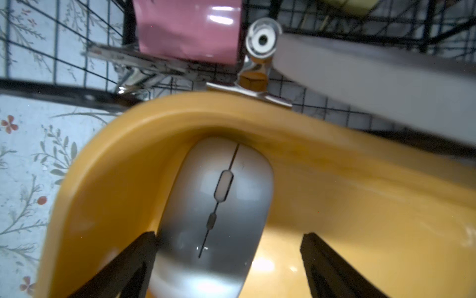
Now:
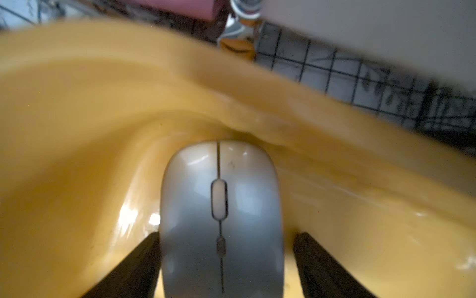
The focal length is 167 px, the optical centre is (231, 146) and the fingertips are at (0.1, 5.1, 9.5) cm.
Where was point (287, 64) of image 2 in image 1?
[292, 85]
